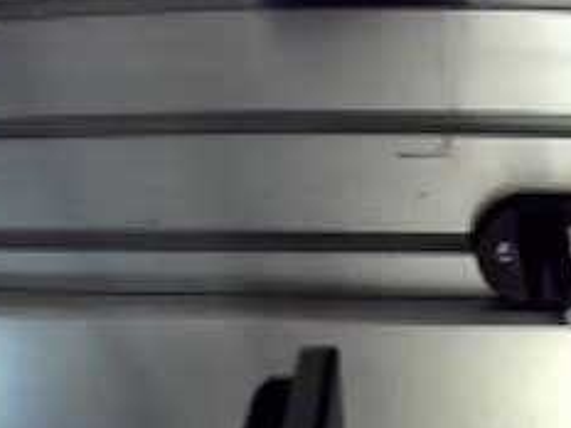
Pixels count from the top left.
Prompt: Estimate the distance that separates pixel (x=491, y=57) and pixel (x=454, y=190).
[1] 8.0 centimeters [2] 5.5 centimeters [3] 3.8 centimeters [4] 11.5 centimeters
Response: 2

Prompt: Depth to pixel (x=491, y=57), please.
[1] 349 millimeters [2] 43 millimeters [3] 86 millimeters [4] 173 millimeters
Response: 1

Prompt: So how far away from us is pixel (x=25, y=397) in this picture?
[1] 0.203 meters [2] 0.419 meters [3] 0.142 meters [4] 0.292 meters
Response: 2

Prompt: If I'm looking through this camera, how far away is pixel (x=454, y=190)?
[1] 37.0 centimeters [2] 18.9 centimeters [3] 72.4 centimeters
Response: 1

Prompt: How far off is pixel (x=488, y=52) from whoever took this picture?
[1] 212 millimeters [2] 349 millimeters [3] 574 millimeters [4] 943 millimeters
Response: 2

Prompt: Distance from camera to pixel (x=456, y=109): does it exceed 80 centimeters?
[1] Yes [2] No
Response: 2

